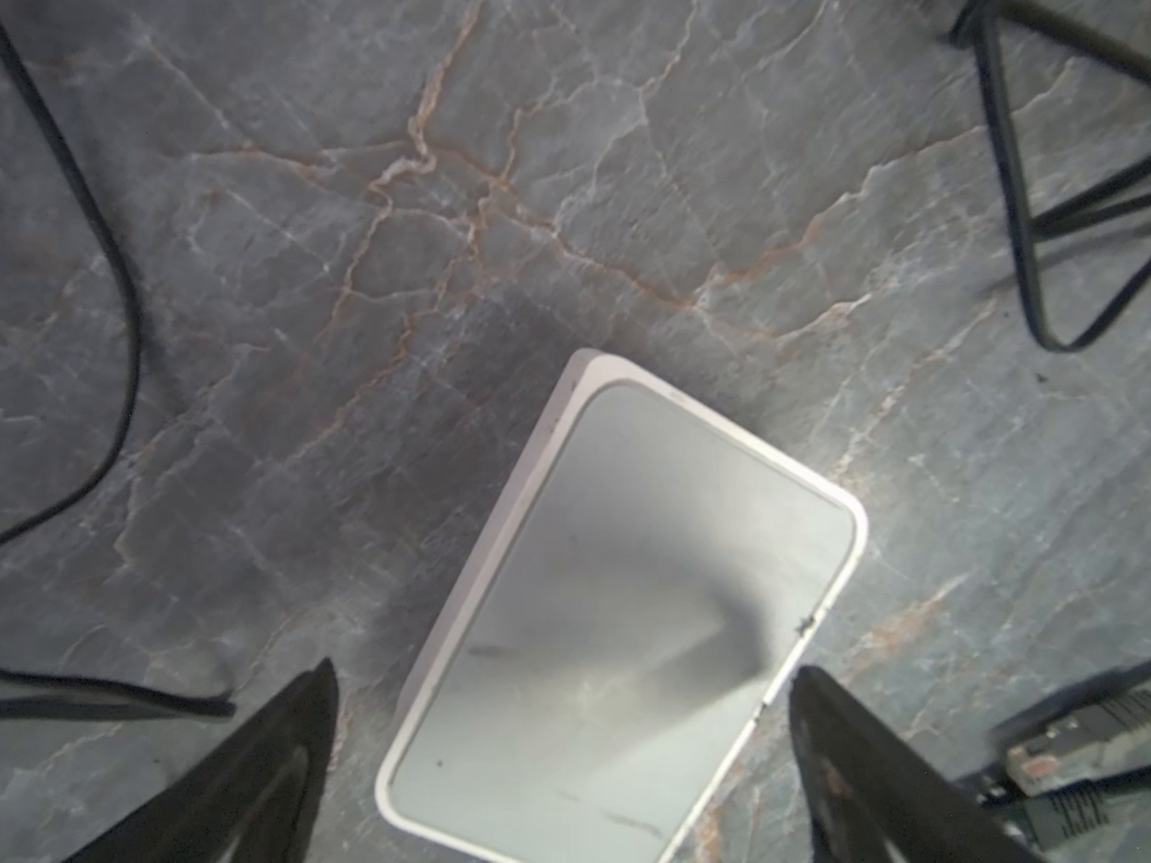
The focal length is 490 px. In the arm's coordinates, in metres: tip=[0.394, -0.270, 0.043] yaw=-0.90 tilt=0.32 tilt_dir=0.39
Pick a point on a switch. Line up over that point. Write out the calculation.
Switch: pixel (623, 597)
Going straight down, the gripper lands at: (545, 683)
Gap right in the picture ≈ 0.016 m
Gap up in the picture ≈ 0.018 m
Picture right, in the arm's axes = (cos(yaw), sin(yaw)) = (cos(-0.90), sin(-0.90)) = (0.622, -0.783)
Picture up, in the arm's axes = (-sin(yaw), cos(yaw)) = (0.783, 0.622)
Move = gap right × picture right + gap up × picture up = 0.016 × (0.622, -0.783) + 0.018 × (0.783, 0.622) = (0.024, -0.001) m
New position = tip + move = (0.394, -0.270) + (0.024, -0.001) = (0.418, -0.271) m
Distance to move = √(0.024² + (-0.001)²) = 0.024 m
Lined up before moving (within 0.02 m)? 0.024 ≥ 0.02, so no
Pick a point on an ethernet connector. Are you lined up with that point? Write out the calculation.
Ethernet connector: pixel (1077, 732)
Going straight down, the gripper lands at: (545, 683)
Gap right in the picture ≈ 0.153 m
Gap up in the picture ≈ -0.039 m
Picture right, in the arm's axes = (cos(yaw), sin(yaw)) = (cos(-0.90), sin(-0.90)) = (0.622, -0.783)
Picture up, in the arm's axes = (-sin(yaw), cos(yaw)) = (0.783, 0.622)
Move = gap right × picture right + gap up × picture up = 0.153 × (0.622, -0.783) + (-0.039) × (0.783, 0.622) = (0.065, -0.144) m
New position = tip + move = (0.394, -0.270) + (0.065, -0.144) = (0.459, -0.414) m
Distance to move = √(0.065² + (-0.144)²) = 0.158 m
Lined up (within 0.02 m)? 0.158 ≥ 0.02, so no
